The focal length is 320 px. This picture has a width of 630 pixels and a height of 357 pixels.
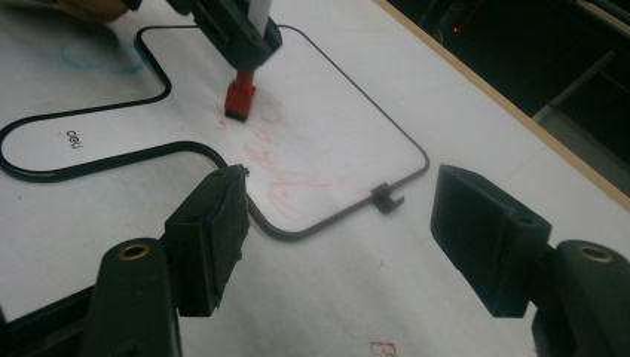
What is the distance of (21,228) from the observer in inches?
5.24

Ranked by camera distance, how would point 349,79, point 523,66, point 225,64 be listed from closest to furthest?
point 225,64
point 349,79
point 523,66

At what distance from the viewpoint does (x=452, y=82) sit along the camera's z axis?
0.396 metres

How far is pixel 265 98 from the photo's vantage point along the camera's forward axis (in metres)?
0.240

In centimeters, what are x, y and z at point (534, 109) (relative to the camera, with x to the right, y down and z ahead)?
(97.0, -30.4, 141.5)

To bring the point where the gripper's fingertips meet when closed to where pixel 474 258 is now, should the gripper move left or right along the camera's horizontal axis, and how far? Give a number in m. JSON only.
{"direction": "right", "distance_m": 0.032}

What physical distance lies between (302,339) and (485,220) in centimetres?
10.2

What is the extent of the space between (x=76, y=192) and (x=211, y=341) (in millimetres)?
94

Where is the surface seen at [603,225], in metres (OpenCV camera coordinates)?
(0.278, 0.045, 0.308)

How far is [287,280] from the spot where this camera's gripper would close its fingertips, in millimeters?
68

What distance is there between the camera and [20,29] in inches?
8.02

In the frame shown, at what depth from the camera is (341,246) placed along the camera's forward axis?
18.4 cm

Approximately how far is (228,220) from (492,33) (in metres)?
1.908

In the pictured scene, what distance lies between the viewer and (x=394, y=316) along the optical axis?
0.552 feet

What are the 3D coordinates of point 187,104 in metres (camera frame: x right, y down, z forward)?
(-0.081, -0.047, 0.207)

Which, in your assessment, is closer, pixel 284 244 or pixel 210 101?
pixel 284 244

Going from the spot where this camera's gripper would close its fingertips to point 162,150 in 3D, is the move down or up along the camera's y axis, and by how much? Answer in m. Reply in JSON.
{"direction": "up", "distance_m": 0.022}

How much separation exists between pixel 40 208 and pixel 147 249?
111 mm

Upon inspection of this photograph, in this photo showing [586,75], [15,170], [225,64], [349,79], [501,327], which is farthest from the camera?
[586,75]

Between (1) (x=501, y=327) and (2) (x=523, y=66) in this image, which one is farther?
(2) (x=523, y=66)

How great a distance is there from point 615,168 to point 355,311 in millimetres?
1681

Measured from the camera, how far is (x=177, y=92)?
0.693ft

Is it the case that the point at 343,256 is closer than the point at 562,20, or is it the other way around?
the point at 343,256

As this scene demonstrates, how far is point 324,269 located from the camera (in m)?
0.171

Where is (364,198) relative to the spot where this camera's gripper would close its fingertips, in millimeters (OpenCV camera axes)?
(24, 7, 98)

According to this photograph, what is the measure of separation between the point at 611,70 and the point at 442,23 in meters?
0.788

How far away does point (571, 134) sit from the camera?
4.527 feet
